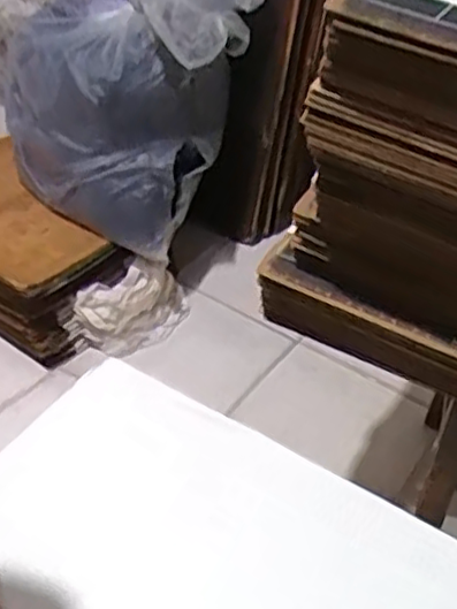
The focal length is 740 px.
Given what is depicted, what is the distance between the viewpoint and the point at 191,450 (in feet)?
2.095

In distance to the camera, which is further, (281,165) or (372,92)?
(281,165)

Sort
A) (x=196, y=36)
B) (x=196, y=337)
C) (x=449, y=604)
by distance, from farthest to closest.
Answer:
(x=196, y=337)
(x=196, y=36)
(x=449, y=604)

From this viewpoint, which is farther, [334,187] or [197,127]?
[197,127]

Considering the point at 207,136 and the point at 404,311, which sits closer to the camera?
the point at 404,311

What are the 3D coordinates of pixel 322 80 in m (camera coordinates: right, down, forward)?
(0.104, -0.245, 0.807)

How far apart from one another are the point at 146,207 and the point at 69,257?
0.211 meters

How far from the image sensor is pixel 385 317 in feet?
3.025

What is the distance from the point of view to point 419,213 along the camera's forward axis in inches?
31.91

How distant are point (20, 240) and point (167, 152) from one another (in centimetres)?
40.0

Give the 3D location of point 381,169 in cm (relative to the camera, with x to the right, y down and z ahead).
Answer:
(17.0, -14.9, 81.2)

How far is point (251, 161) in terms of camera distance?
2036 millimetres

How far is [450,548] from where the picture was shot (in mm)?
551

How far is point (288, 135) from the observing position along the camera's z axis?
6.376 ft

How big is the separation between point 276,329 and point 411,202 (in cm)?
107.0

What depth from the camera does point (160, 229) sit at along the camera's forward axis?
5.688 ft

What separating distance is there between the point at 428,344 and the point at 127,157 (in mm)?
1013

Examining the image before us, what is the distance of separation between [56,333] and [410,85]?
1.184 meters

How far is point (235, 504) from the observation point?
1.987 feet

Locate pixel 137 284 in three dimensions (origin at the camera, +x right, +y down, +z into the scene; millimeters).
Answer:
(-221, -47, 1816)

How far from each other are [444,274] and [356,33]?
27.9cm

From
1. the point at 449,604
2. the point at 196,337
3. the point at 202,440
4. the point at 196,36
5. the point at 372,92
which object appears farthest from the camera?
the point at 196,337

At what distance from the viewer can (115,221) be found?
1.761m
